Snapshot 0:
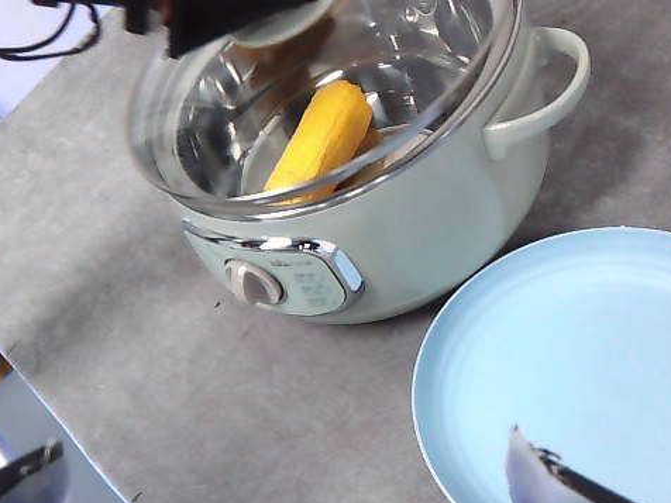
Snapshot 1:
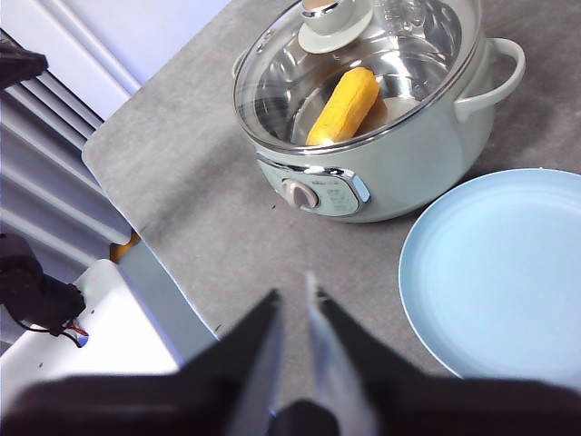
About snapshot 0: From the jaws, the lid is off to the left as seen in the photo.
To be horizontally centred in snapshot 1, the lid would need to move left.
